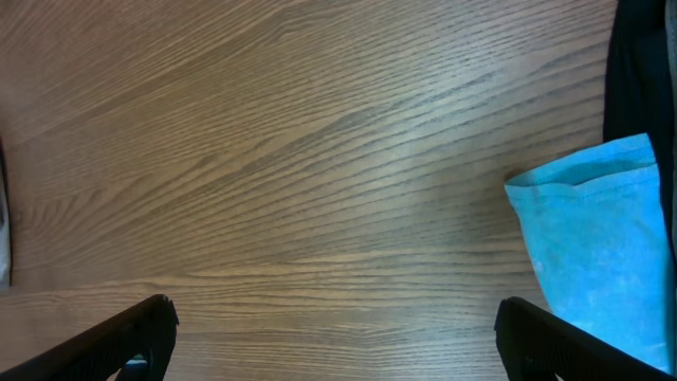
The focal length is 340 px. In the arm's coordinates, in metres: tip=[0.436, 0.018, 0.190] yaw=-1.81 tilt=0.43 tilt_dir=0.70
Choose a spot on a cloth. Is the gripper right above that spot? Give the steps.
Cloth: pixel (584, 199)
Spot straight below the gripper: (421, 192)
Gap right in the image ≈ 0.108 m
Gap up in the image ≈ 0.006 m, ignoring height (the point only appears below the landing spot because of the viewpoint)
Image right, in the arm's axes = (cos(yaw), sin(yaw)) = (cos(-1.81), sin(-1.81)) = (-0.237, -0.972)
Image up, in the arm's axes = (-sin(yaw), cos(yaw)) = (0.972, -0.237)
Move = gap right · image right + gap up · image up = 0.108 · (-0.237, -0.972) + 0.006 · (0.972, -0.237) = (-0.020, -0.106) m
New position = tip + move = (0.436, 0.018) + (-0.020, -0.106) = (0.416, -0.088) m
Distance to move = √((-0.020)² + (-0.106)²) = 0.108 m
Lined up (within 0.02 m)? 0.108 ≥ 0.02, so no
